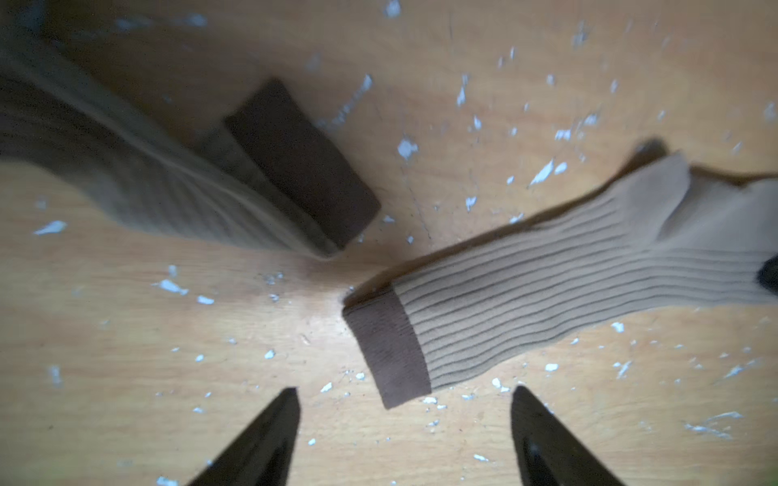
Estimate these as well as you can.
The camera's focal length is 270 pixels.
Switching this landscape shot to portrait by rotating it 90 degrees to the left, is the plain tan ribbed sock seen at (x=674, y=238) below or above the brown cuff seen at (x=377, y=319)?
a: above b: below
a: above

If this photo were flipped horizontally, which side of the plain tan ribbed sock seen at (x=674, y=238) would the brown cuff appear on, left or right?
a: right b: left
a: right

